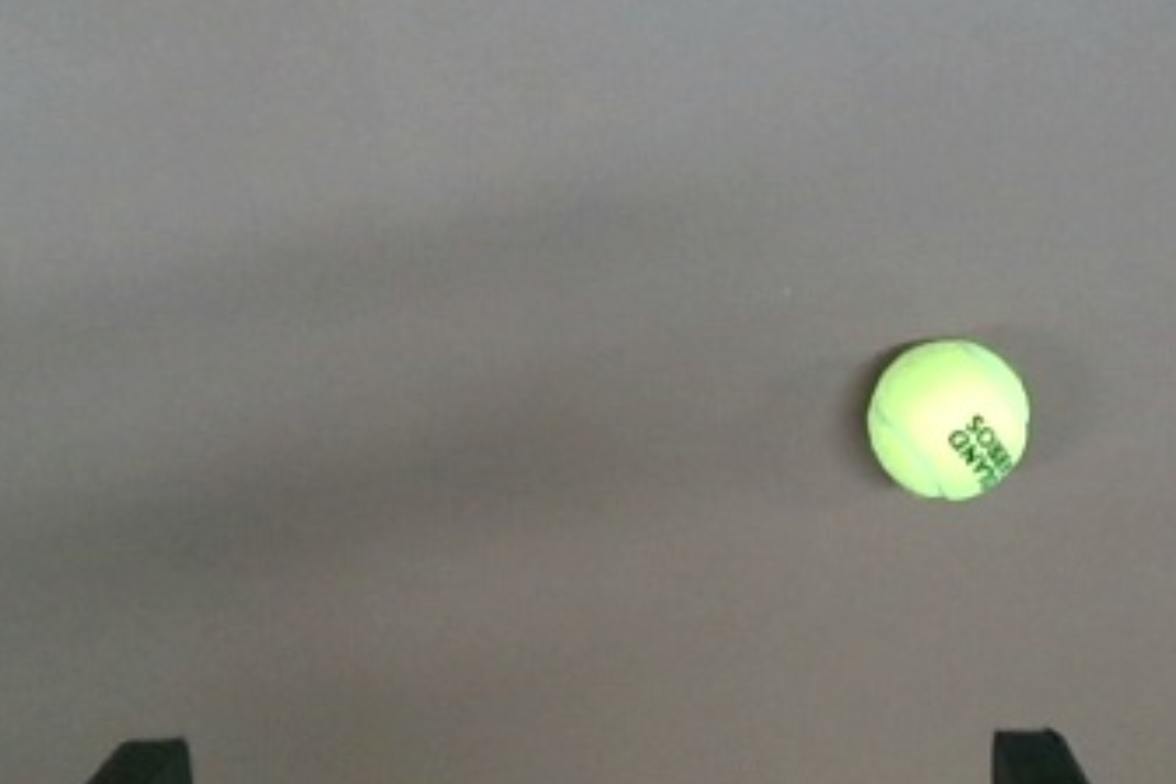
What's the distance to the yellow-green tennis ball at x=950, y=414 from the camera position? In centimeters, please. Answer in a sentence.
From the lens, the yellow-green tennis ball at x=950, y=414 is about 56.4 centimeters away.

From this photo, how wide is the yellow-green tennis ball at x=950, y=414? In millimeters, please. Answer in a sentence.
The true width of the yellow-green tennis ball at x=950, y=414 is 66 millimeters.

